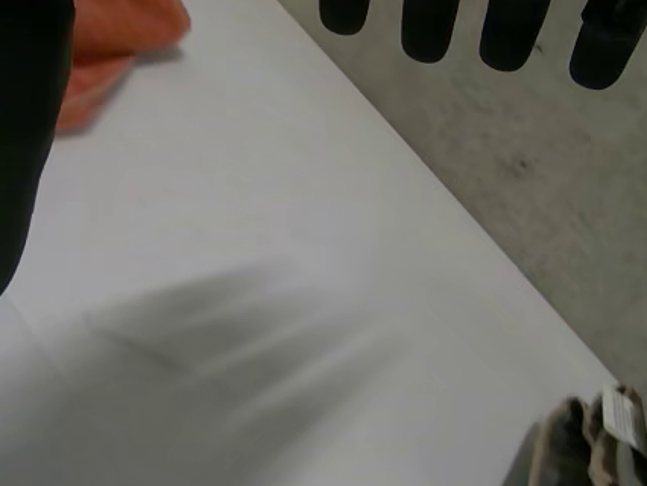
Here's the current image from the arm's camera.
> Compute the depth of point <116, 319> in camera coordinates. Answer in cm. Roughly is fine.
23
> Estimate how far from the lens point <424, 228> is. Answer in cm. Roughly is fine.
54
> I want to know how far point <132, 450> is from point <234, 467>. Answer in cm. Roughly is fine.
4
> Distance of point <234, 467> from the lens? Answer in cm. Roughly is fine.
22
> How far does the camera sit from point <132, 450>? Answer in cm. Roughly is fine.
20
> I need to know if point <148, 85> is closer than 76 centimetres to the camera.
yes
